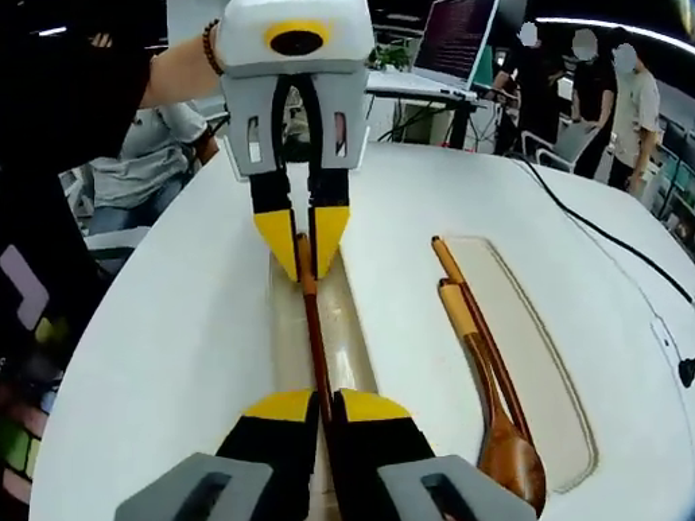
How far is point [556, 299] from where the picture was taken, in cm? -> 21 centimetres
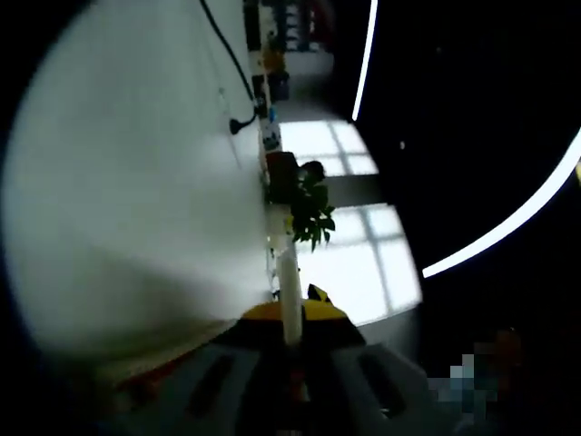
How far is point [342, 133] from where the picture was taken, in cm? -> 405 centimetres
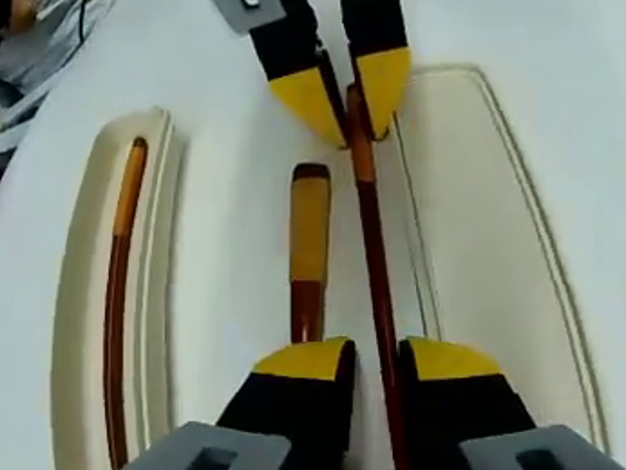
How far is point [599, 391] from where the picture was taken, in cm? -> 10 centimetres
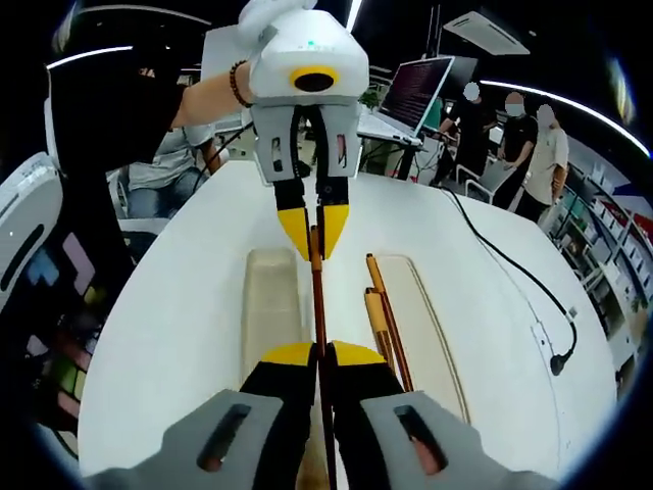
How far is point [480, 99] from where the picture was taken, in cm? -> 128 centimetres
